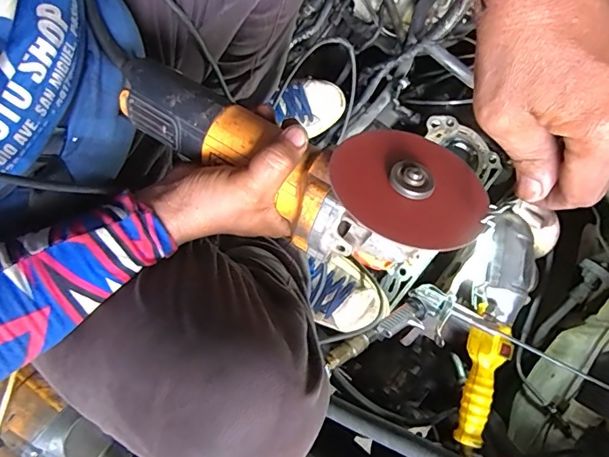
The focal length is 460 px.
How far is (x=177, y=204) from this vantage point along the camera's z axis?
32.0 centimetres

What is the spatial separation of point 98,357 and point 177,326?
0.202 feet

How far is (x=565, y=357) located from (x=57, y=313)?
77.6cm

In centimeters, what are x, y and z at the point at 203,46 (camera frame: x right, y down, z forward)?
(-10.2, -18.4, 46.2)

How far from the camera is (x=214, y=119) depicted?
1.105 ft

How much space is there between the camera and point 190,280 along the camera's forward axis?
31.4 cm

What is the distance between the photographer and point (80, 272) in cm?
30.0

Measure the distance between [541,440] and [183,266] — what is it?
2.132 ft

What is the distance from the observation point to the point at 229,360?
26.0cm

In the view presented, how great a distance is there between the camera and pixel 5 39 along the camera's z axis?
0.26m

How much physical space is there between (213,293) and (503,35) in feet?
0.72

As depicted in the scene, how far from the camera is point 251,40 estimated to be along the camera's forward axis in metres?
0.52

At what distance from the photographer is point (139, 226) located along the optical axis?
1.016 feet

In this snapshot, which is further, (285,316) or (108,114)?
(108,114)

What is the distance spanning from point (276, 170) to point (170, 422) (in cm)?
16.5

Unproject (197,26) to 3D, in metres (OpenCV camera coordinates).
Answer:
(-0.103, -0.196, 0.442)

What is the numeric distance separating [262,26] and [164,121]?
0.703 feet

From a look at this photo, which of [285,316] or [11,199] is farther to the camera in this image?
[11,199]

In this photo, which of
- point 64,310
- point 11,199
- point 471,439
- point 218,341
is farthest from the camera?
point 471,439

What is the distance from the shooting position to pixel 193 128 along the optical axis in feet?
1.12

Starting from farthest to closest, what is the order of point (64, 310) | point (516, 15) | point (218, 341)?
point (64, 310) > point (218, 341) > point (516, 15)

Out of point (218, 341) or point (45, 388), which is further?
point (45, 388)

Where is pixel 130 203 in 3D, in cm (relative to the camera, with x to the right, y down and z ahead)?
(-11.9, -1.7, 31.5)
